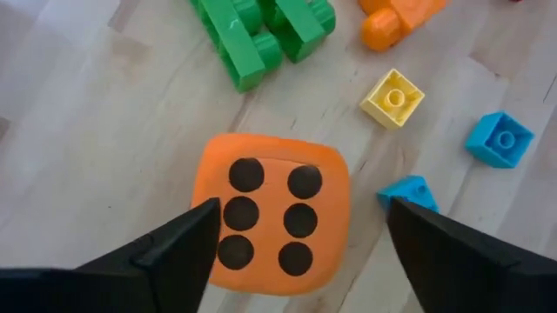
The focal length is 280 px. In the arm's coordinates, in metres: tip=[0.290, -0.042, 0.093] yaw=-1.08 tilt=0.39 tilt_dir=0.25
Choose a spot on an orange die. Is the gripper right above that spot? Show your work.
Orange die: pixel (271, 212)
Spot straight below the gripper: (296, 200)
Gap right in the picture ~ -0.012 m
Gap up in the picture ~ -0.005 m
Picture right, in the arm's axes = (cos(yaw), sin(yaw)) = (cos(-1.08), sin(-1.08)) = (0.471, -0.882)
Picture up, in the arm's axes = (-sin(yaw), cos(yaw)) = (0.882, 0.471)
Move = gap right * picture right + gap up * picture up = -0.012 * (0.471, -0.882) + (-0.005) * (0.882, 0.471) = (-0.010, 0.008) m
Goal = tip + move = (0.290, -0.042) + (-0.010, 0.008) = (0.280, -0.034) m
Distance to move = sqrt((-0.010)**2 + 0.008**2) = 0.013 m
Lined up (within 0.02 m)? 0.013 < 0.02, so yes
